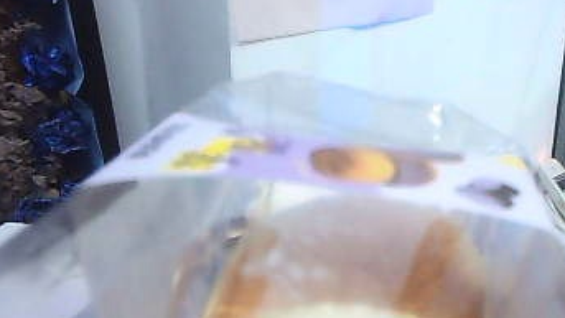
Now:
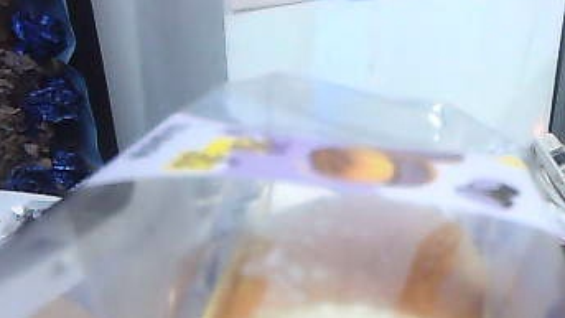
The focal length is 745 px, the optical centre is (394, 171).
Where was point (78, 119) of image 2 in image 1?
[85, 150]
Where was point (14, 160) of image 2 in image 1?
[22, 192]
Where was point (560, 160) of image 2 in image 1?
[564, 186]
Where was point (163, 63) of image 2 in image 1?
[170, 94]
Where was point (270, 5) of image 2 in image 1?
[276, 37]
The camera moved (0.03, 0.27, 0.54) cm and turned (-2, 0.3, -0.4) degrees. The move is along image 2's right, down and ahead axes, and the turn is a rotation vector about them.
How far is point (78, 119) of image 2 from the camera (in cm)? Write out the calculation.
Match in image 1: (85, 150)
Lens distortion: small
With the camera's turn undone = (85, 150) rotated by (2, -0.3, 0.4) degrees = (80, 122)
Disparity in y = 122 - 119 = 3 px, too small to triangulate
Depth by eye ≈ 72.1 cm
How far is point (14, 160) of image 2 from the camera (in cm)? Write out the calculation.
Match in image 1: (22, 192)
Lens distortion: small
With the camera's turn undone = (22, 192) rotated by (2, -0.3, 0.4) degrees = (17, 163)
Disparity in x = 17 - 14 = 3 px, too small to triangulate
Depth by eye ≈ 69.3 cm
